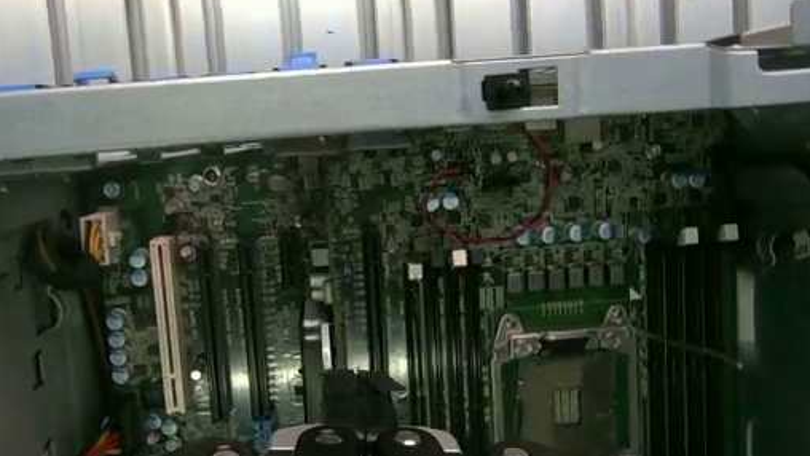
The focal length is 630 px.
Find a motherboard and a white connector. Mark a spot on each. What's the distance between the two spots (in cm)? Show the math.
Motherboard: pixel (458, 267), depth: about 31.1 cm
White connector: pixel (163, 246), depth: about 29.9 cm
Offset across the image: about 14.3 cm
Depth offset = 31.1 - 29.9 = 1.2 cm
Distance = sqrt(offset across the image^2 + depth offset^2) = sqrt(14.3^2 + 1.2^2) = 14.4 cm
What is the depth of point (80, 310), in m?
0.302
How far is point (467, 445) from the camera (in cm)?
32.2
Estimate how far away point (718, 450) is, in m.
0.325
